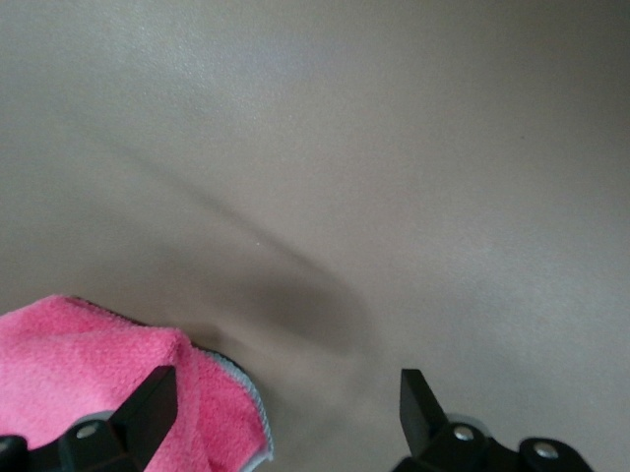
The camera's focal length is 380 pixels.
Q: Which one is closer up, the spot at 543,124 or the pink cloth at 118,384? If it isn't there, say 'absent'.
A: The pink cloth at 118,384.
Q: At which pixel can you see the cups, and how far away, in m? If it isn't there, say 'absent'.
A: absent
Q: How far away does the spot at 454,345 sit from the point where this was shot?
A: 0.185 m.
